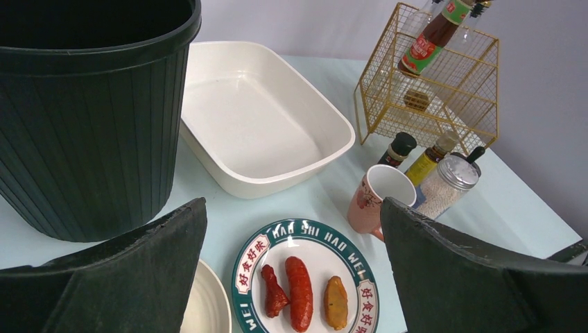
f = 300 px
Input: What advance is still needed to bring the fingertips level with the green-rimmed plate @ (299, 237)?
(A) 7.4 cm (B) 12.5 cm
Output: (B)
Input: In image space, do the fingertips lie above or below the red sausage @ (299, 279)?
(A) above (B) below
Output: (A)
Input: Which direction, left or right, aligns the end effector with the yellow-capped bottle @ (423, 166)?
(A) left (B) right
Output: (B)
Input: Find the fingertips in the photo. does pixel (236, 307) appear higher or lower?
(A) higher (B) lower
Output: (B)
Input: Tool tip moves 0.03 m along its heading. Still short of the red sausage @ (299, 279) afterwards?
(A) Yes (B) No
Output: (A)
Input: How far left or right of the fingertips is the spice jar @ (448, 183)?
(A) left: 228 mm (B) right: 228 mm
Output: (B)
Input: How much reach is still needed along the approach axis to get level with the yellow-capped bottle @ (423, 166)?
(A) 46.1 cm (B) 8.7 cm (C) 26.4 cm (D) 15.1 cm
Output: (C)
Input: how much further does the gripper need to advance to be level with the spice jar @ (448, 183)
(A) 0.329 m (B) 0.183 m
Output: (B)
